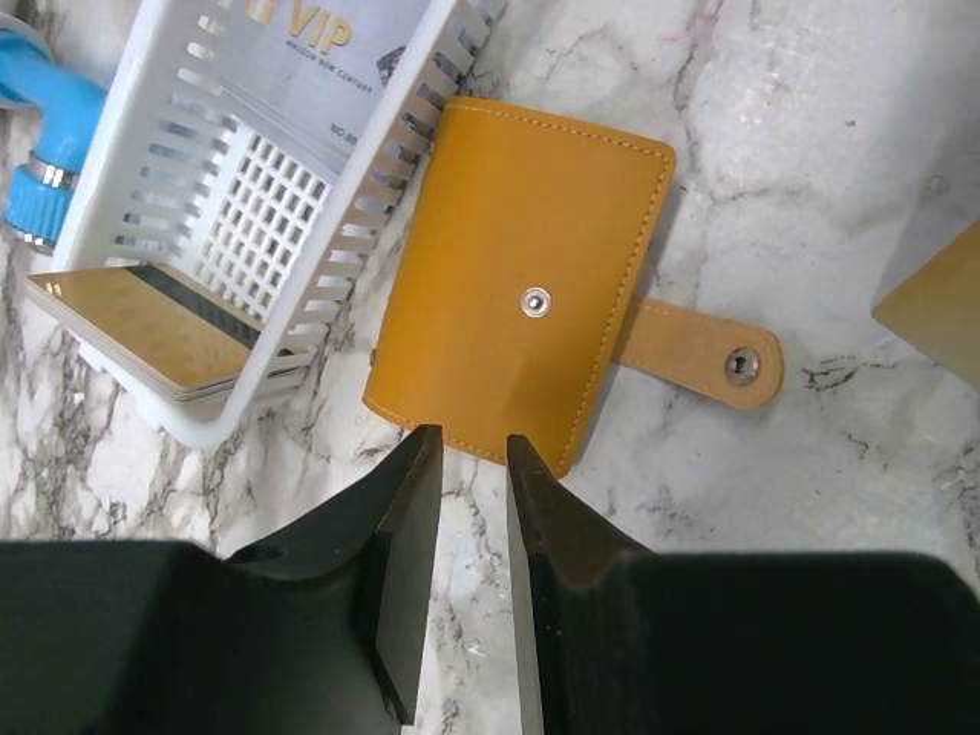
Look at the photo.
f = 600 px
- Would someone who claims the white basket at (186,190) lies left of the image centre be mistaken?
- no
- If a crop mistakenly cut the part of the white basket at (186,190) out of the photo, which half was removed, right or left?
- left
